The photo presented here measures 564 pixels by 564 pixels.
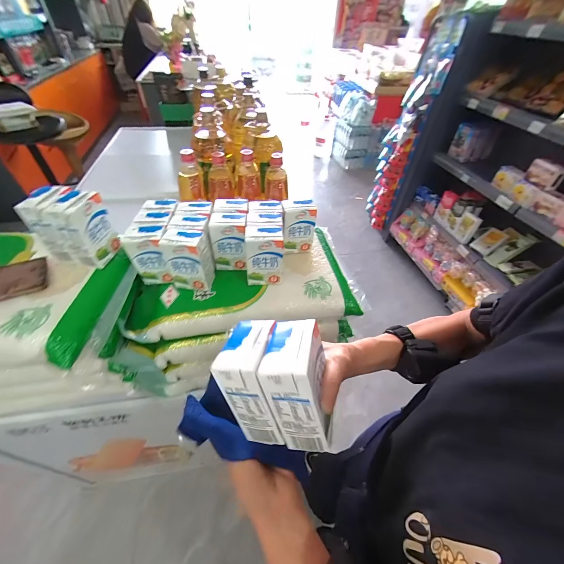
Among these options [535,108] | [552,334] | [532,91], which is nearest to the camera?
[552,334]

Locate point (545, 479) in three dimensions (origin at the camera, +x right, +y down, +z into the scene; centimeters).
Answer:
(15.1, 11.3, 15.4)

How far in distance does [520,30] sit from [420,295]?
4.741ft

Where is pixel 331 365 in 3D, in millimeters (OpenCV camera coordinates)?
(49, 82, 265)

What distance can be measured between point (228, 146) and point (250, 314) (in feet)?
2.549

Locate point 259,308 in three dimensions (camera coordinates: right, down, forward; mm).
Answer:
(-41, 47, 483)

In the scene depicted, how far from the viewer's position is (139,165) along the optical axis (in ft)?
5.308

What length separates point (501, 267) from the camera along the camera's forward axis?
1.503 meters

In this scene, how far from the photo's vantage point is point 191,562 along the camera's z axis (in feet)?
3.088

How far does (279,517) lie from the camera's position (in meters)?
0.252

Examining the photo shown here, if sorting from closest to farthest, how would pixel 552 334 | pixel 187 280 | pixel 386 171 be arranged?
pixel 552 334, pixel 187 280, pixel 386 171

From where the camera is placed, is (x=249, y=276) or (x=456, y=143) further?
(x=456, y=143)

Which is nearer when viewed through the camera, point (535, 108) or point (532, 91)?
point (535, 108)

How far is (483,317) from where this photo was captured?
0.324 meters

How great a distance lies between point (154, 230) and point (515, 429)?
0.511 metres

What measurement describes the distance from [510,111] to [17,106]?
2.876m

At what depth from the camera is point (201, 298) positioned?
1.628 feet

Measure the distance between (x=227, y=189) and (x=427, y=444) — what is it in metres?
0.957

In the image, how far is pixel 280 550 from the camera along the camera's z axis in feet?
0.782

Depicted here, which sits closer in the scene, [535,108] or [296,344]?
[296,344]

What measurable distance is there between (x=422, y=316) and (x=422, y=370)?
1.780 m

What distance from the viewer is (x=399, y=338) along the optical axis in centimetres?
34.2

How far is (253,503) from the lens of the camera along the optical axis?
0.830ft
